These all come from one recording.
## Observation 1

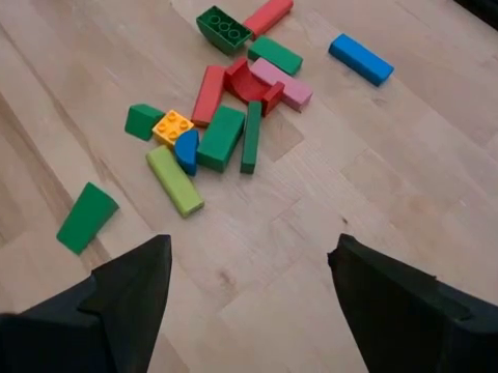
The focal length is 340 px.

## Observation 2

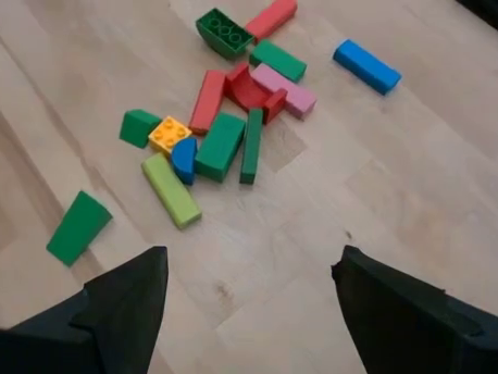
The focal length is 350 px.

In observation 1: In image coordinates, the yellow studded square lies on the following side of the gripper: left.
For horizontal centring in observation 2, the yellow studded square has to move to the right.
